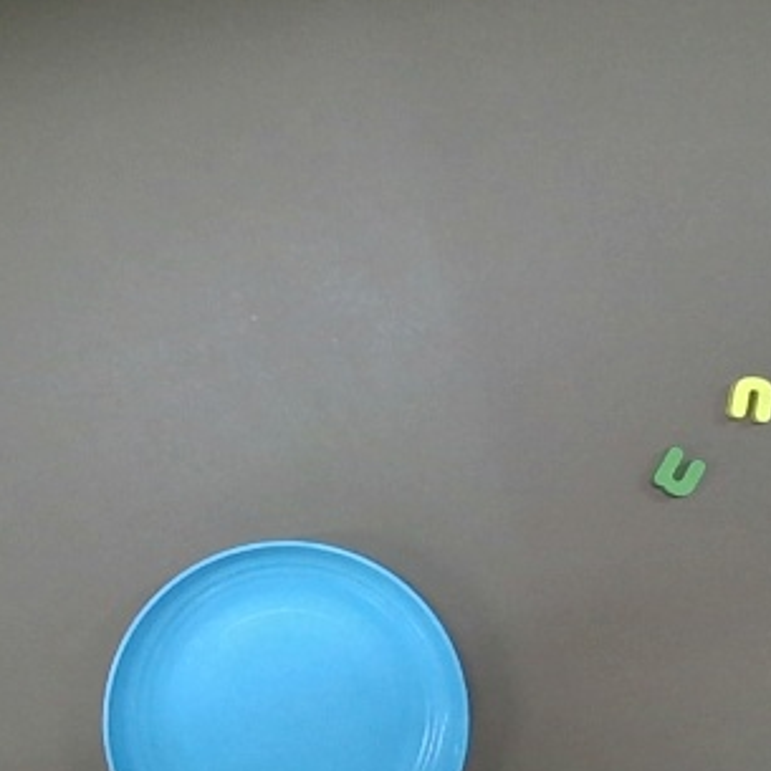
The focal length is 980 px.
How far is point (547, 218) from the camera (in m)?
0.547
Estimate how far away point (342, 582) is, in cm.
54.5
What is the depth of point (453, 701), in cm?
53.9
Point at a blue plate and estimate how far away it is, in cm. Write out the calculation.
Pixel: (286, 711)
Opposite edges: (104, 721), (466, 721)
Apparent size = 466 - 104 = 362 px
Actual size: about 19.7 cm
Depth = focal length * actual size / apparent size = 980 * 19.7 / 362 = 53.3 cm
